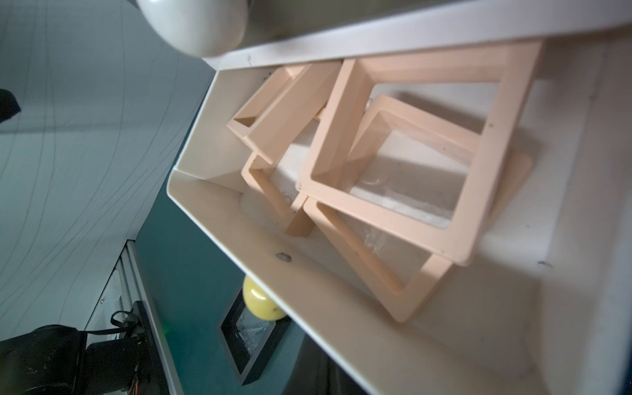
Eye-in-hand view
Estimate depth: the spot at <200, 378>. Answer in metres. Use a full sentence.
The depth at the spot at <200, 378> is 0.271m.
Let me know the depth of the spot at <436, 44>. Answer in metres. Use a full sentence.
From where the picture was taken, the spot at <436, 44> is about 0.060m away.
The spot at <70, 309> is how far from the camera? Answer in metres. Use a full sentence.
The spot at <70, 309> lies at roughly 0.525m from the camera.
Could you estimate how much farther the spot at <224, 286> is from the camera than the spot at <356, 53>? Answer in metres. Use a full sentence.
With the spot at <356, 53> set to zero depth, the spot at <224, 286> sits at 0.213m.
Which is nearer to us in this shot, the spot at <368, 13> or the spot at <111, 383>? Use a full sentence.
Between the spot at <111, 383> and the spot at <368, 13>, the nearer to the camera turns out to be the spot at <368, 13>.
